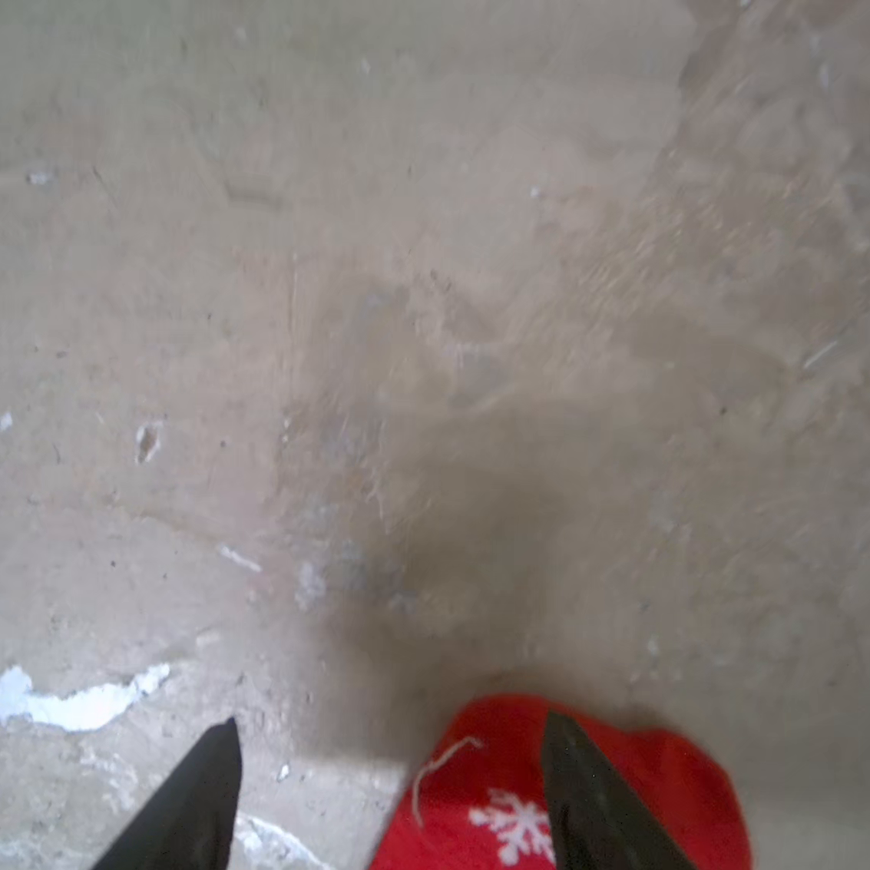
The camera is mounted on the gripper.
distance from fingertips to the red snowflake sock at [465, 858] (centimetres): 5.2
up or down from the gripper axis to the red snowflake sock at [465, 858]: down
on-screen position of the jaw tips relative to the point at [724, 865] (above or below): above
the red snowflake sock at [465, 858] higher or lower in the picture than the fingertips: lower
